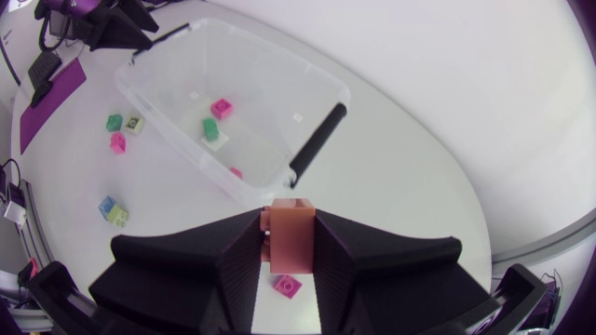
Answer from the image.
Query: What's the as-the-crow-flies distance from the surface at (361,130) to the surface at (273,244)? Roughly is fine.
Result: 43 centimetres.
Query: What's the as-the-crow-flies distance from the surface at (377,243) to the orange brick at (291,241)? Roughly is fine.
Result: 5 centimetres.
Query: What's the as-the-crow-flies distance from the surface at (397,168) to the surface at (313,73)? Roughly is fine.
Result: 31 centimetres.
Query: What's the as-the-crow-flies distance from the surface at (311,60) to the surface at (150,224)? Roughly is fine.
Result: 55 centimetres.
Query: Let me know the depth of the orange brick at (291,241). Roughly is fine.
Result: 9 centimetres.
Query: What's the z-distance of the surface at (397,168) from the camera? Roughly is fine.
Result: 44 centimetres.
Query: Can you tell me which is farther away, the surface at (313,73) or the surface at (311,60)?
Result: The surface at (311,60).
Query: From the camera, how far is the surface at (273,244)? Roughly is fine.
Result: 9 centimetres.
